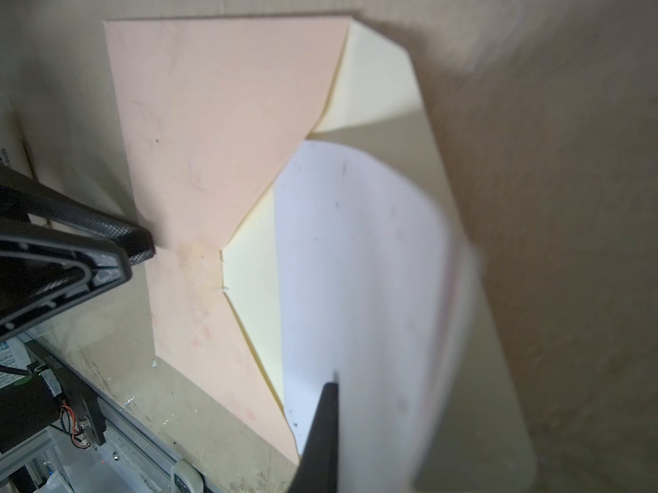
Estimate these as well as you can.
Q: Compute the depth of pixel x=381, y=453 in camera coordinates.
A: I'd estimate 0.073 meters.
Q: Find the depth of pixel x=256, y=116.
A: Approximately 0.084 meters.
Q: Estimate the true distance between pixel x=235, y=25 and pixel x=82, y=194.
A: Best guess: 0.154 meters.
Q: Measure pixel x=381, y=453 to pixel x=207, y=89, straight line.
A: That's roughly 0.114 meters.
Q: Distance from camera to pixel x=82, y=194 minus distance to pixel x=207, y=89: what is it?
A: Looks like 0.079 meters.
